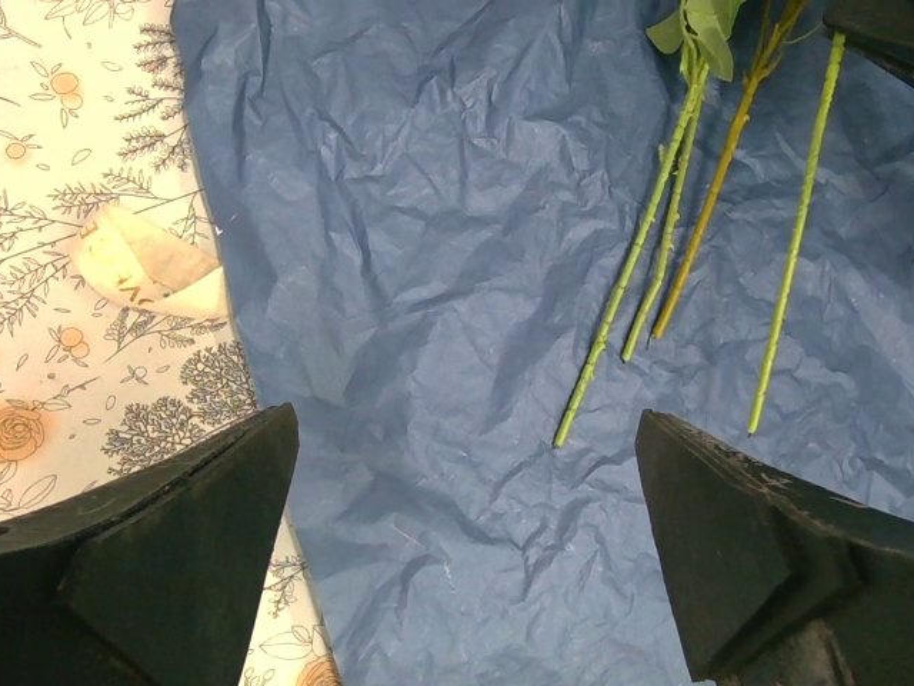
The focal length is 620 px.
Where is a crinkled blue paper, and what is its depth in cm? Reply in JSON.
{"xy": [429, 135], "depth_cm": 34.1}
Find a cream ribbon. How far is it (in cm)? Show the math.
Position in the image: (146, 270)
Edges: (136, 306), (172, 235)
Span in the image = sqrt((172 - 136)^2 + (306 - 235)^2) = 80 px
Real span ≈ 4.1 cm
Depth = focal length * real span / span in the image = 620 * 4.1 / 80 = 31.8 cm
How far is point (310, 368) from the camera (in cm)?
31.3
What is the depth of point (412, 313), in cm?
33.2
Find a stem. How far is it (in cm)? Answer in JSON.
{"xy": [836, 43], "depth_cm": 31.7}
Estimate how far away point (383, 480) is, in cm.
31.8
